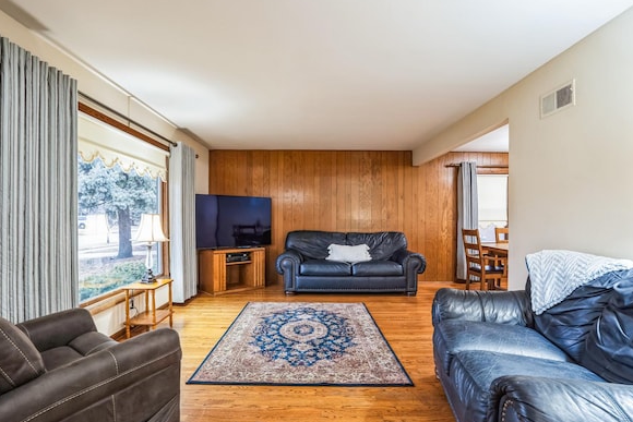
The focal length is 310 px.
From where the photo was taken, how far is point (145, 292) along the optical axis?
336 cm

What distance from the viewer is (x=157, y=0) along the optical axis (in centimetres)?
176

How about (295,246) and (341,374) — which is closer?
(341,374)

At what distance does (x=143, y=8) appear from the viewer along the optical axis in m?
1.82

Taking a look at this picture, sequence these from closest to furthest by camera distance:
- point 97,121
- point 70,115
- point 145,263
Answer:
point 70,115 → point 97,121 → point 145,263

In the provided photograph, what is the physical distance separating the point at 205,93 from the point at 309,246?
3.12 metres

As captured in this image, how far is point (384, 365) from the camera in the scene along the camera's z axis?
2.49 metres

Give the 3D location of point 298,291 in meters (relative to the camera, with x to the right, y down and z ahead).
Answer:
(-0.29, 1.27, 4.83)

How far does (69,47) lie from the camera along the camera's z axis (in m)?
2.23

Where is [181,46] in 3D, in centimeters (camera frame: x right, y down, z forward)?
(-97, -118, 223)

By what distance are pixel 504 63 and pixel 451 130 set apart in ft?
5.87

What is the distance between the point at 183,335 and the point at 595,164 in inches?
146

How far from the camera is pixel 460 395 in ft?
5.12

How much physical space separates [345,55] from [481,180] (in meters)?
4.76

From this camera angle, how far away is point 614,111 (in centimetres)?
201

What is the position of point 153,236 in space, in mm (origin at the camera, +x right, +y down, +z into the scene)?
(-1635, 252, 3058)

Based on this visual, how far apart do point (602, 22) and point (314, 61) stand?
6.14ft

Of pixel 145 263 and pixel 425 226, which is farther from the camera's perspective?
pixel 425 226

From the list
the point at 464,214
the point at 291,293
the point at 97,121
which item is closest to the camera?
the point at 97,121

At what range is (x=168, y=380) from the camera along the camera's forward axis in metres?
1.53

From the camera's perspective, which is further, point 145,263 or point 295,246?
point 295,246

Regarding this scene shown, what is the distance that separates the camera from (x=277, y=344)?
113 inches

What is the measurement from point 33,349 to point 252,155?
191 inches
